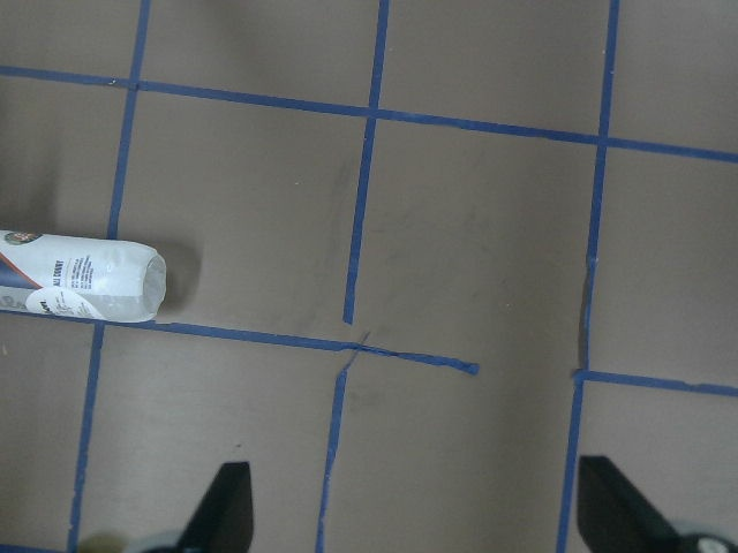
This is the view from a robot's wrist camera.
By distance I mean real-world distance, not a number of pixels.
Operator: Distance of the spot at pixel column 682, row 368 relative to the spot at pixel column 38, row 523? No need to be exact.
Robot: The estimated distance from the spot at pixel column 682, row 368 to the spot at pixel column 38, row 523 is 66 cm.
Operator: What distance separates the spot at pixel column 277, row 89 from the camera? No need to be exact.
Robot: The distance between the lens and the spot at pixel column 277, row 89 is 54 cm.
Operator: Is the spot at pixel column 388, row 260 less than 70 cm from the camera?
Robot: yes
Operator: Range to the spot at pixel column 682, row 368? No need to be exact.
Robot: The camera sees the spot at pixel column 682, row 368 at a depth of 54 cm.
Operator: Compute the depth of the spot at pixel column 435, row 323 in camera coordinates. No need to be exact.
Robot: The spot at pixel column 435, row 323 is at a depth of 53 cm.
